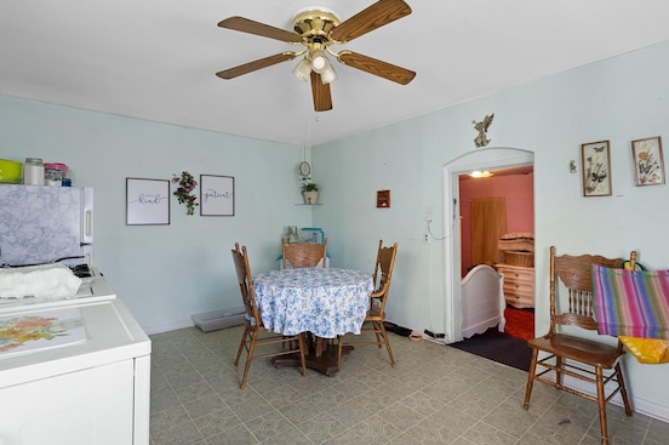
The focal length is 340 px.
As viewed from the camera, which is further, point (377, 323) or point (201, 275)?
point (201, 275)

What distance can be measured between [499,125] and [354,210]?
6.68 feet

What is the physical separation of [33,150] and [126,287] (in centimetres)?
157

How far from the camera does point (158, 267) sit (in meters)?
3.86

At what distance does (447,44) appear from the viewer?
2.27m

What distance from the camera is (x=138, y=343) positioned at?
971 millimetres

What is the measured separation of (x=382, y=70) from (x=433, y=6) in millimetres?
410

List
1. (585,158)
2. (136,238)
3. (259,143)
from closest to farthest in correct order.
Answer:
1. (585,158)
2. (136,238)
3. (259,143)

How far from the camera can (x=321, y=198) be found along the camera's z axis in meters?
5.03

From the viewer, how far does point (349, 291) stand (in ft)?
8.70

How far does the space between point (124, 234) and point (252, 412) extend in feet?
8.33

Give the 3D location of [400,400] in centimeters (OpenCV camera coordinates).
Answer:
(47, 127, 234)

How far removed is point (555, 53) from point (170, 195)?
3912mm

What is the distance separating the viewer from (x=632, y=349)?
1940 mm

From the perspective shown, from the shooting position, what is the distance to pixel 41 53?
2.41 meters

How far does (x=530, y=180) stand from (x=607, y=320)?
4.03 meters

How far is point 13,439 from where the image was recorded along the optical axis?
2.54 ft

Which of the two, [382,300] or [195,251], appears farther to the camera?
[195,251]

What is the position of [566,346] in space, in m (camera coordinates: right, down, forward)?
(1.53, 0.82, 2.17)

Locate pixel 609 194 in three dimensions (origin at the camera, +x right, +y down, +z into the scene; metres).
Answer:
(1.95, -0.19, 2.38)

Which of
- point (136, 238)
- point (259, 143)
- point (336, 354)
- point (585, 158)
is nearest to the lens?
point (585, 158)

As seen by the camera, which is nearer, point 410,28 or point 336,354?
point 410,28

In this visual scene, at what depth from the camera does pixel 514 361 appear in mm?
2972
